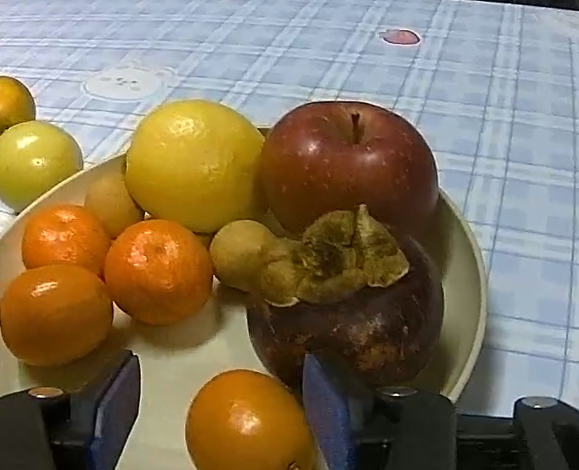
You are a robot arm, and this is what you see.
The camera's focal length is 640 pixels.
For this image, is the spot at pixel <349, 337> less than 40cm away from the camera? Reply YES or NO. YES
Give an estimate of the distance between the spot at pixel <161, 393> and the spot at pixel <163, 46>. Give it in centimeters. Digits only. 29.8
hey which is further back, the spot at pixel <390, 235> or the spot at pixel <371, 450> spot at pixel <390, 235>
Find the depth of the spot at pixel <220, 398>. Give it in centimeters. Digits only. 17.0
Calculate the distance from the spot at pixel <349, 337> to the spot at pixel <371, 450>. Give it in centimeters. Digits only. 7.9
